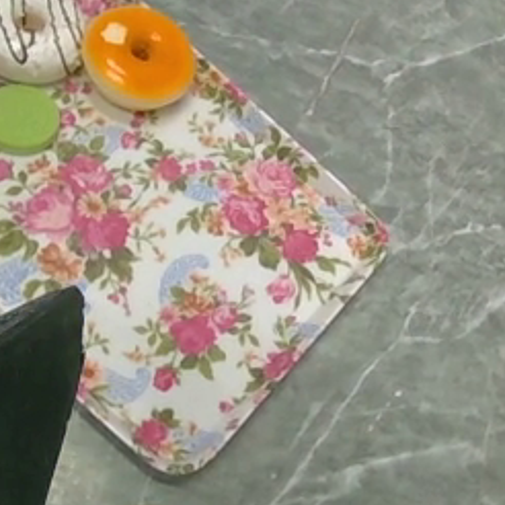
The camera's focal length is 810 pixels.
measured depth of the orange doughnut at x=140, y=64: 49 cm.
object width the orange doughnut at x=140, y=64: 6 cm.
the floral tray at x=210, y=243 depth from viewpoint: 49 cm.
